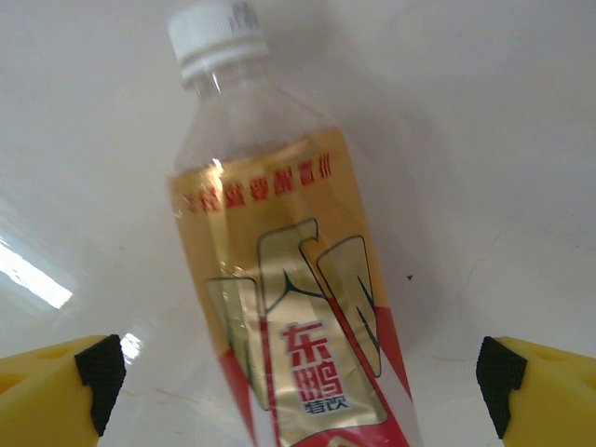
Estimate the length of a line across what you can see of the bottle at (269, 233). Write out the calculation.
Physical size ≈ 6.1 cm
Opposite edges: (187, 256), (362, 209)
Size in pixels = √((362 - 187)² + (256 - 209)²) = 181 px
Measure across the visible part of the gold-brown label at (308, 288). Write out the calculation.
Physical size ≈ 6.2 cm
Opposite edges: (207, 316), (379, 269)
Size in pixels = √((379 - 207)² + (316 - 269)²) = 178 px
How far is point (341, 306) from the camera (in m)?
0.117
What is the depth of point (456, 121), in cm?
17.2
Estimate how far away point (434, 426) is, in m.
0.216
